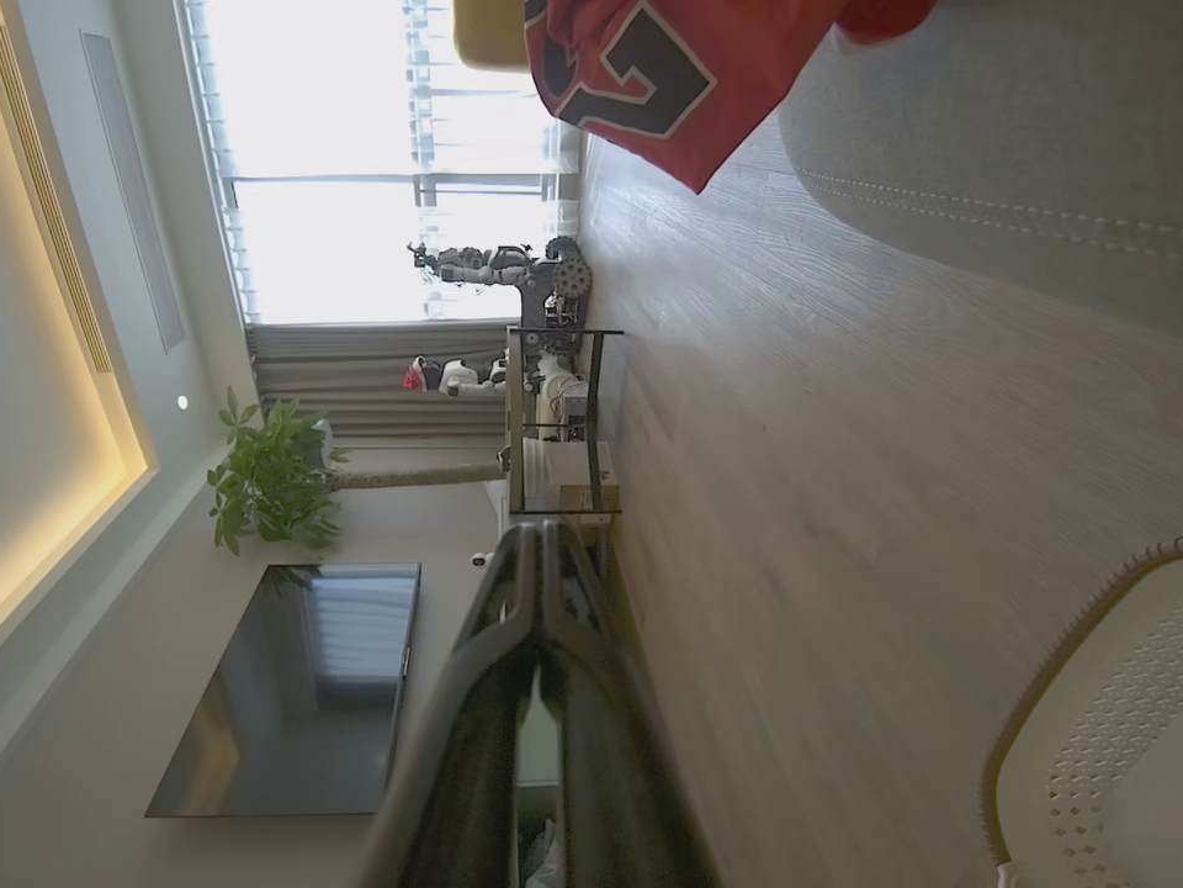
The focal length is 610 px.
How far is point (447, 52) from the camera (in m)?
3.263
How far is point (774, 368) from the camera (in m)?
1.085
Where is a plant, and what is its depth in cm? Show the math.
Position in the image: (277, 474)
Edges: (211, 470), (335, 476)
Size in pixels = sqrt((335 - 211)^2 + (476 - 470)^2) = 124 px
Real size: about 75.2 cm
Depth = focal length * real size / size in pixels = 610 * 75.2 / 124 = 369.9 cm
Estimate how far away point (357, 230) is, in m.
3.711
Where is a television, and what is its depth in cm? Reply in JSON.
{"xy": [302, 691], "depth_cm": 259.5}
